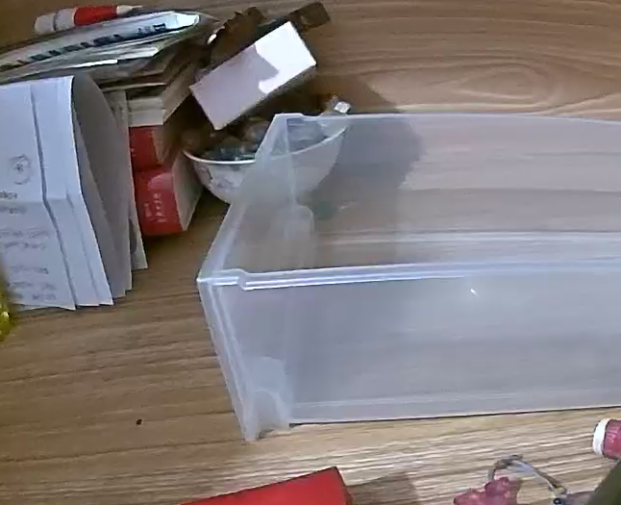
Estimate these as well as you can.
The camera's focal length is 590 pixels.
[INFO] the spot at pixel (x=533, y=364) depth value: 21 centimeters
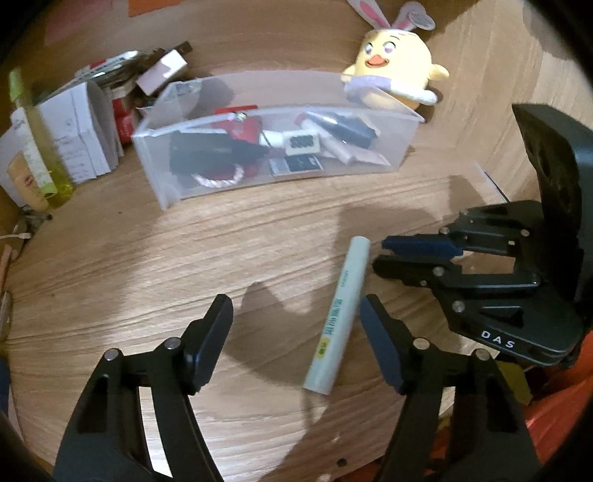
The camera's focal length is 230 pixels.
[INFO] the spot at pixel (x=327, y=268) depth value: 16 centimeters
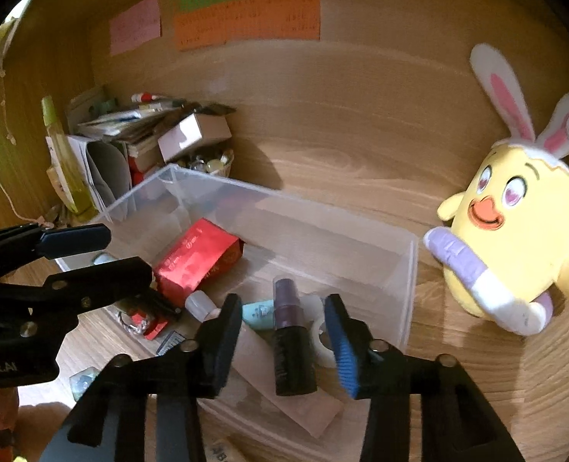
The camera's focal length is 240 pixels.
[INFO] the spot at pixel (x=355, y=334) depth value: 8 centimeters
